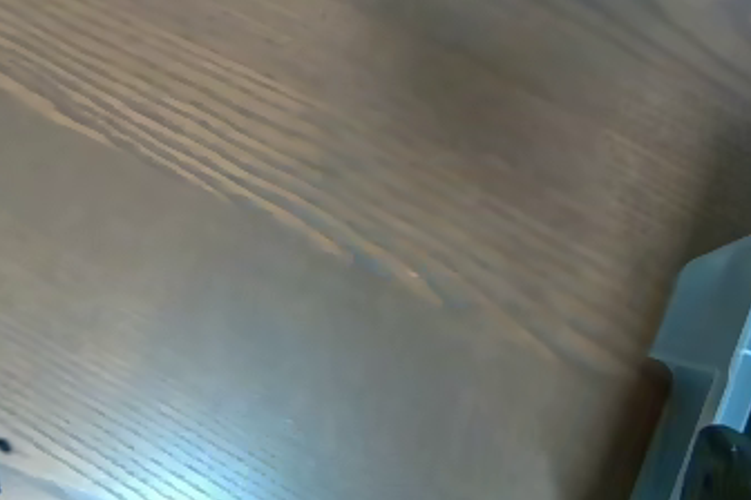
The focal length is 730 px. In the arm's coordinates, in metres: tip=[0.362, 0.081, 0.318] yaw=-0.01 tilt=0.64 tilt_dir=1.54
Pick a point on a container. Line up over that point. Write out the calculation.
Container: at (718, 396)
Spot straight below the gripper: (311, 375)
Error right in the picture ≈ 0.164 m
Error up in the picture ≈ -0.001 m
Picture right, in the arm's axes = (cos(yaw), sin(yaw)) = (cos(-0.01), sin(-0.01)) = (1.000, -0.010)
Picture up, in the arm's axes = (-sin(yaw), cos(yaw)) = (0.010, 1.000)
Move = error right × picture right + error up × picture up = 0.164 × (1.000, -0.010) + (-0.001) × (0.010, 1.000) = (0.164, -0.003) m
New position = tip + move = (0.362, 0.081) + (0.164, -0.003) = (0.526, 0.078) m
Distance to move = √(0.164² + (-0.003)²) = 0.164 m
Already lined up (within 0.02 m)? 0.164 ≥ 0.02, so no
